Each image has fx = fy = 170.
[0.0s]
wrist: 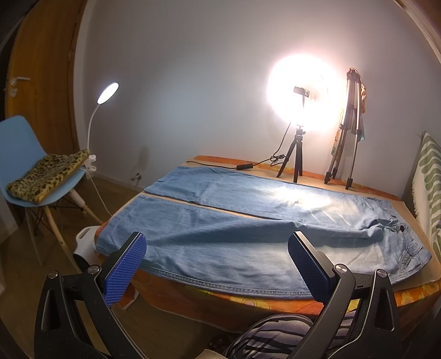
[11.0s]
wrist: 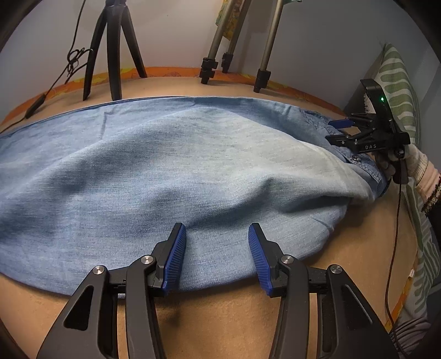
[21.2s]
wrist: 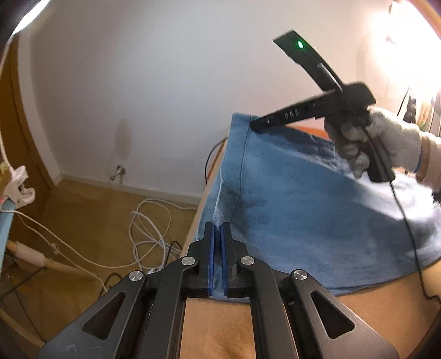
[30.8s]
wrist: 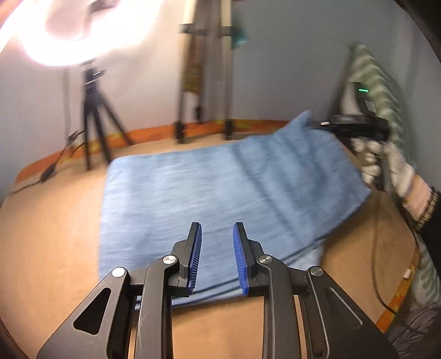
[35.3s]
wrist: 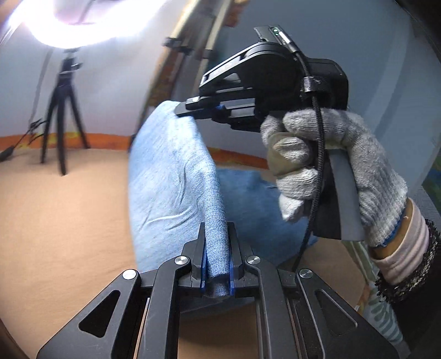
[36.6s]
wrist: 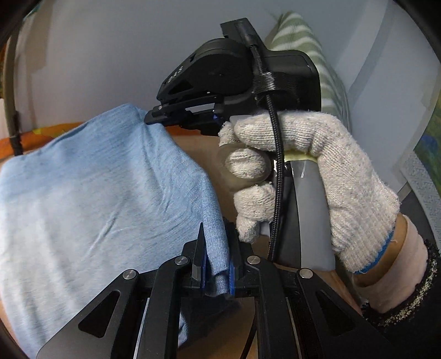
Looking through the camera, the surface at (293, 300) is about 6.2 cm away.
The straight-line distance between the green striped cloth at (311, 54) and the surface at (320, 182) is 32.0 cm.
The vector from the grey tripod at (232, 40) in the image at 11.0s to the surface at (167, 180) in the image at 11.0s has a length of 32.5 cm.
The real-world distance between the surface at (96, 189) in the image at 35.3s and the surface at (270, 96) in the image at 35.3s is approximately 27.5 cm.
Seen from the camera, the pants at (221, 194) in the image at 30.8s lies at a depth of 24.6 cm.
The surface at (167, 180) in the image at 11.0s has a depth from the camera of 13.1 cm.
